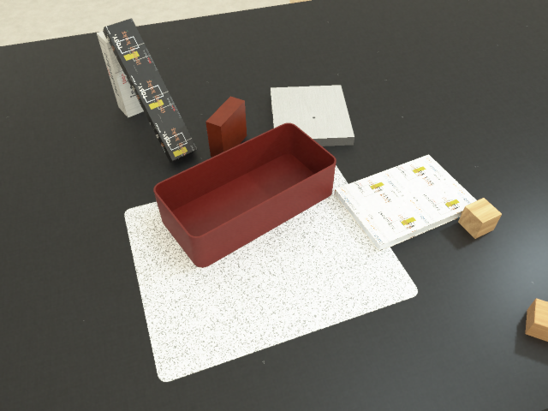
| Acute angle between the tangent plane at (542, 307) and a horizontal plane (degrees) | 0 |
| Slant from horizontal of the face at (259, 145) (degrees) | 90 |
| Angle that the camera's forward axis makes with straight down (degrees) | 42 |
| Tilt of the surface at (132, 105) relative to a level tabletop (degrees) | 90 |
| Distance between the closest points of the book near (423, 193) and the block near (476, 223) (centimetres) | 0.5 |
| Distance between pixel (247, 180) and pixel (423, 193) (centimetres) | 27.1 |
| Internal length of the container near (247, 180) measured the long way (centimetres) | 24.2 |
